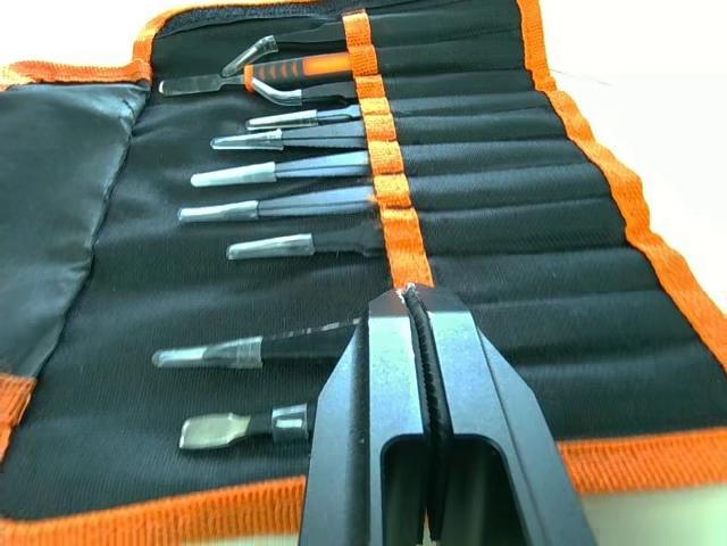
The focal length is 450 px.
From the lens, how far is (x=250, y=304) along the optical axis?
0.369 ft

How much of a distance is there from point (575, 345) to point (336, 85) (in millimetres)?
123

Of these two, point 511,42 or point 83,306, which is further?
point 511,42

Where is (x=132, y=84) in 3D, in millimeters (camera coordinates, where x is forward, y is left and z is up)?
(173, 92, 73)

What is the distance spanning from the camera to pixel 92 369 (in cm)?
10.2

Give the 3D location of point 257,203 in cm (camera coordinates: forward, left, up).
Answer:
(12.8, 3.1, 2.0)

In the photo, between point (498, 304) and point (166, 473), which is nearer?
point (166, 473)

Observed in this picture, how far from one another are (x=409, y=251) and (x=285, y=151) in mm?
62

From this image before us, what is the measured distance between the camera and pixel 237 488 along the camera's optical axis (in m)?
0.084

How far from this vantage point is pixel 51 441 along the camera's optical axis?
91 mm

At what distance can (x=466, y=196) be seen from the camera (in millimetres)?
127

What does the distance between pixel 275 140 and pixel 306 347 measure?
0.078 m

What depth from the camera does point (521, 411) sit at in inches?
2.45

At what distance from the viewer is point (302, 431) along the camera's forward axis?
9.0cm

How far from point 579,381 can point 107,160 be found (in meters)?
0.151

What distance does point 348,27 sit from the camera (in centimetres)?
17.5

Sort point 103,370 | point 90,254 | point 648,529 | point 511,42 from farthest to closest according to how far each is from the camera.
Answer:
point 511,42 > point 90,254 > point 103,370 > point 648,529

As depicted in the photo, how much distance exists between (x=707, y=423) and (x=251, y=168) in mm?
131

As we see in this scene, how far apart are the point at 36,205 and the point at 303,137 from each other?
82 millimetres

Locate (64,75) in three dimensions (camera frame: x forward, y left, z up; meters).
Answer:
(0.170, 0.118, 0.076)

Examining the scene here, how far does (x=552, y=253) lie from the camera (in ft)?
0.380

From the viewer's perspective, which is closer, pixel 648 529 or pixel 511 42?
pixel 648 529

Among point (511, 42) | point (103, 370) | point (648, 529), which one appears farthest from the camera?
point (511, 42)
